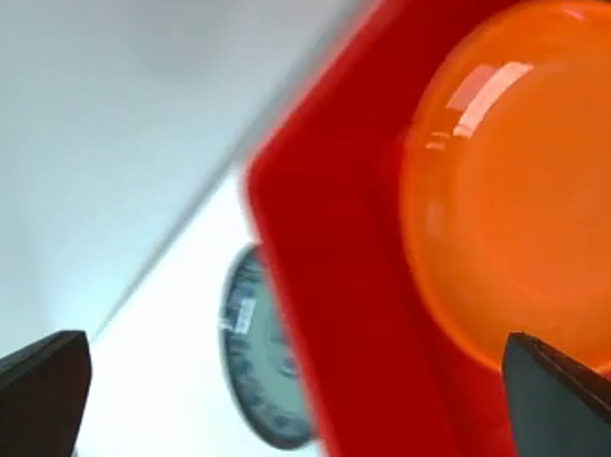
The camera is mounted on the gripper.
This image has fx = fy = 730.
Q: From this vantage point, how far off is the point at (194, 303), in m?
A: 0.653 meters
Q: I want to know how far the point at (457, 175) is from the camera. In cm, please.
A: 33.0 centimeters
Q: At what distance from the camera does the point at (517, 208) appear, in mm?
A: 309 millimeters
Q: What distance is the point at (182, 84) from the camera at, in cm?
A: 47.5 centimeters
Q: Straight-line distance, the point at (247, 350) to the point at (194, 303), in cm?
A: 10.5 centimeters
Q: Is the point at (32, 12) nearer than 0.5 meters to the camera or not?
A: Yes
